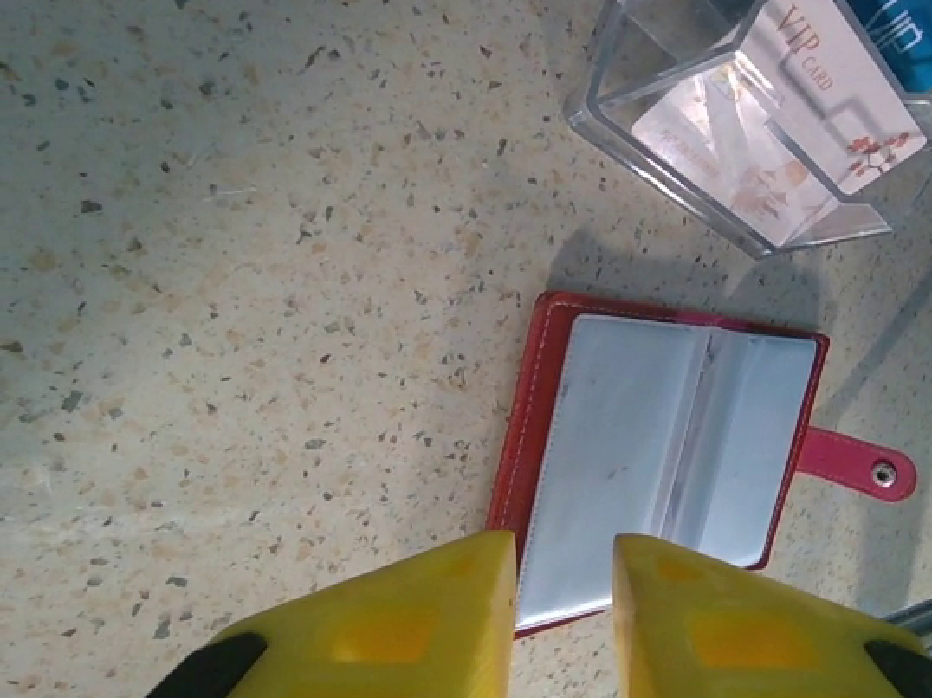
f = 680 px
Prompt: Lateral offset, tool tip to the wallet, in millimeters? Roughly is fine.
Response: Right 30 mm.

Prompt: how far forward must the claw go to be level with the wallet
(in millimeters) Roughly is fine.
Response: 110 mm.

